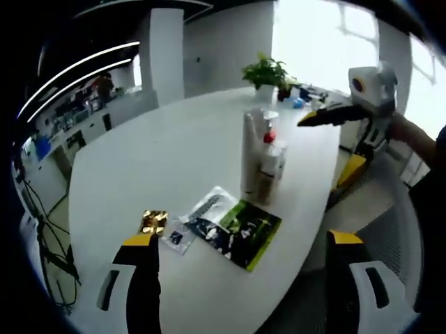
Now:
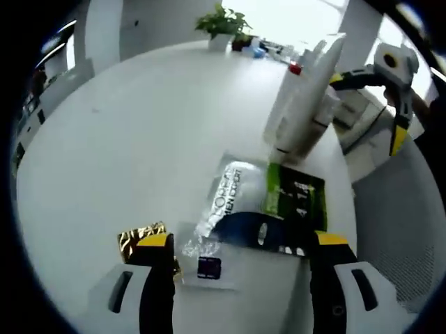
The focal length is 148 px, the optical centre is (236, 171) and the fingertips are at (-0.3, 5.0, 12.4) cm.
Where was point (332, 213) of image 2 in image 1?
[275, 245]
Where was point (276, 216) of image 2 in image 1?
[224, 229]
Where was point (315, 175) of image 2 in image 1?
[274, 214]
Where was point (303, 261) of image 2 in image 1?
[228, 261]
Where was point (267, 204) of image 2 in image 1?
[222, 221]
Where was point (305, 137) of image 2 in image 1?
[259, 184]
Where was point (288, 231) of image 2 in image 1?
[227, 240]
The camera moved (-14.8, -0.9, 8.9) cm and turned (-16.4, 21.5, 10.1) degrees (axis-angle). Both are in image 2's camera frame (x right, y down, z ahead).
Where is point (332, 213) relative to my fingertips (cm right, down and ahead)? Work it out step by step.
In image 1: (275, 245)
Lens distortion: too large to triangulate
Depth ≈ 17.4 cm
Right of the camera ≈ 13.8 cm
Down from the camera ≈ 6.2 cm
Offset = (right, down, depth) - fingertips = (13.8, 6.2, 17.4) - (-0.3, 5.0, 12.4) = (14.1, 1.2, 5.0) cm
Between the fingers? no
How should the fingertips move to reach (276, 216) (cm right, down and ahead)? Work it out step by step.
In image 1: (224, 229)
Lens distortion: small
With the camera's turn undone = (224, 229) rotated by (16.4, -21.5, -10.1) degrees = (174, 193)
Disparity in x = 174 - 276 = -102 px
Pixels from centre = 174 - 236 = -62 px
Depth = (focal length * move right - pixels from centre * move ahead) / disparity = (148 * (-14.8) - (-62) * 8.9) / (-102) = (-2190.4 - (-551.8)) / (-102) = -1638.6 / (-102) = 16.1 cm
Right of the camera ≈ 4.6 cm
Down from the camera ≈ 5.3 cm
Offset = (right, down, depth) - fingertips = (4.6, 5.3, 16.1) - (-0.3, 5.0, 12.4) = (4.9, 0.3, 3.7) cm
Between the fingers? no
